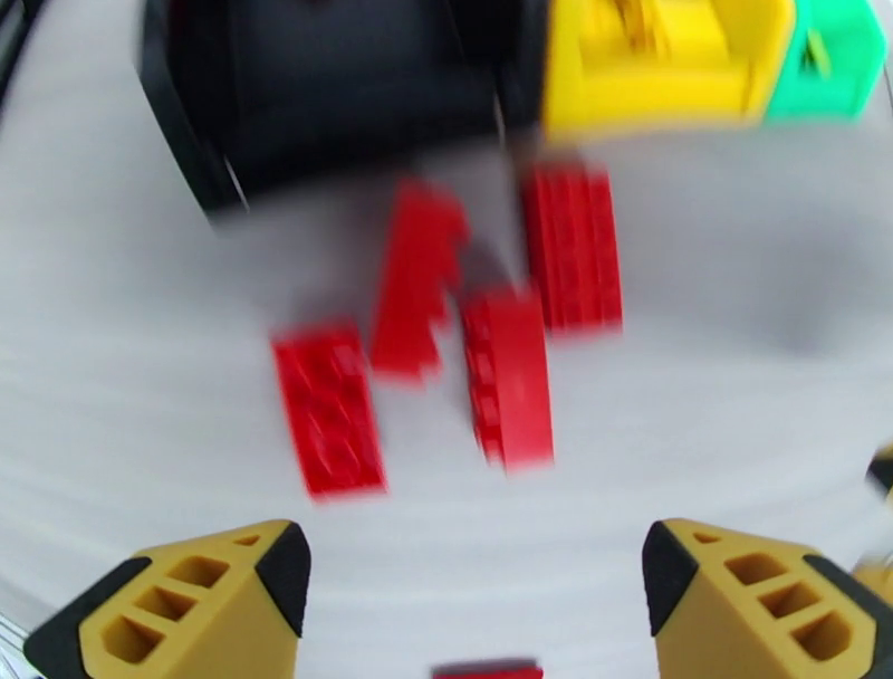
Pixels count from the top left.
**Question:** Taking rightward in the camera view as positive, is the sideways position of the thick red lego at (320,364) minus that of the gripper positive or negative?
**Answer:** negative

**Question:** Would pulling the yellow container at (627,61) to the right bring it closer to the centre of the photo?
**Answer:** no

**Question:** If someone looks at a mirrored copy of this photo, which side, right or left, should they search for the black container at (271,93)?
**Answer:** right

